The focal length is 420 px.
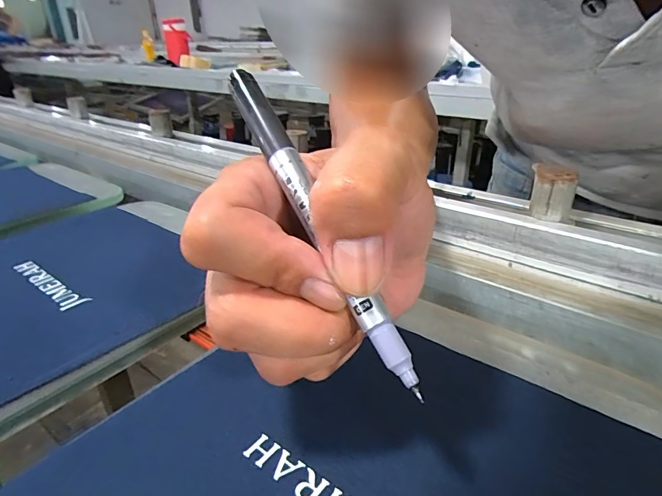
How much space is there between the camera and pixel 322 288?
4.98 inches

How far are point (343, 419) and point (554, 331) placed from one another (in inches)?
6.08

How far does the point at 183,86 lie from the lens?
1.906 metres

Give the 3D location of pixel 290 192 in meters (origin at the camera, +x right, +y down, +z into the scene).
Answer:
(-0.014, -0.019, 0.141)

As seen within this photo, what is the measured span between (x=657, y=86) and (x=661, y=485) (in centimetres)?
21.4

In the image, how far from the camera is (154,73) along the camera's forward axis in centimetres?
180.1

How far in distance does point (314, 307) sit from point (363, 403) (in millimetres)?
62

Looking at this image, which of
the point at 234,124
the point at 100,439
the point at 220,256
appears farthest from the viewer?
the point at 234,124

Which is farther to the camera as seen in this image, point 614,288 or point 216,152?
point 216,152

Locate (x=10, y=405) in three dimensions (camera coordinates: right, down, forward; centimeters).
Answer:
(-13.6, 6.7, 17.7)

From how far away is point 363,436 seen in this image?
16.0 centimetres

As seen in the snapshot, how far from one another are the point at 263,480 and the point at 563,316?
188 millimetres

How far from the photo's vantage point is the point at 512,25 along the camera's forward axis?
22.9cm

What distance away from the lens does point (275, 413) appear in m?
0.170

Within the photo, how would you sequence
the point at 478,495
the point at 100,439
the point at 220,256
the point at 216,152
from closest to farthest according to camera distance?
the point at 220,256, the point at 478,495, the point at 100,439, the point at 216,152

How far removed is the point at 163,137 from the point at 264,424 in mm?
435

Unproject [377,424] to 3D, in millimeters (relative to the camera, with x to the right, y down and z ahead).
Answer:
(18, 69, 163)

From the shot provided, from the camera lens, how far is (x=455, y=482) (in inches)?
5.72

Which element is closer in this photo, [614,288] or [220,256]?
[220,256]

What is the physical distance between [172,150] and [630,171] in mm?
485

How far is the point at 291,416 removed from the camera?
16.8cm

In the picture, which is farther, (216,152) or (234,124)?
(234,124)

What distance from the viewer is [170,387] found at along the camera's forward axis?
185 millimetres
